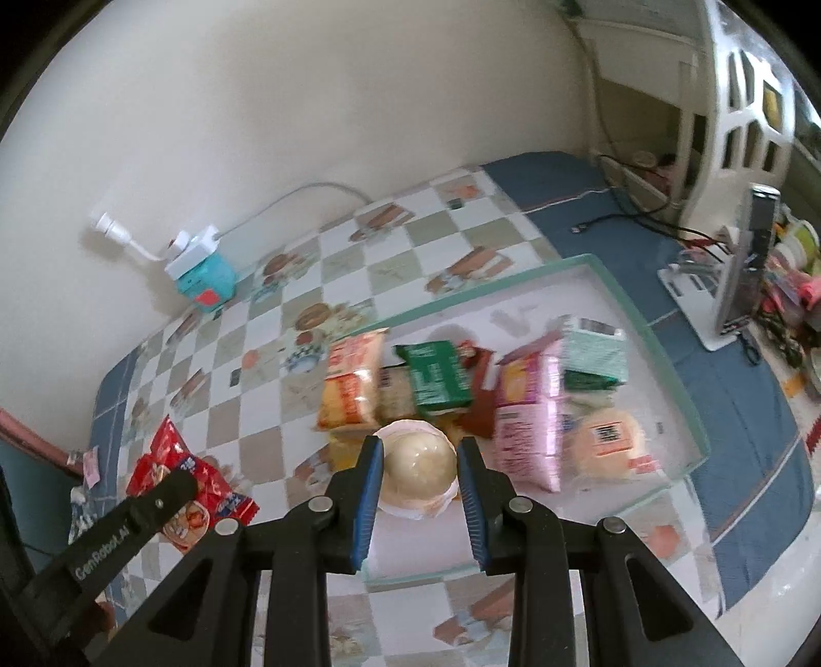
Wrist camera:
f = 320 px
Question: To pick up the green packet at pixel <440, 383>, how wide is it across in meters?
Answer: 0.042 metres

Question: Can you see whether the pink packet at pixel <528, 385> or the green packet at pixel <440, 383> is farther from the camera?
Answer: The green packet

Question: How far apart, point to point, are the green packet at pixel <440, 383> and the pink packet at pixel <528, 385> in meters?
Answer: 0.066 metres

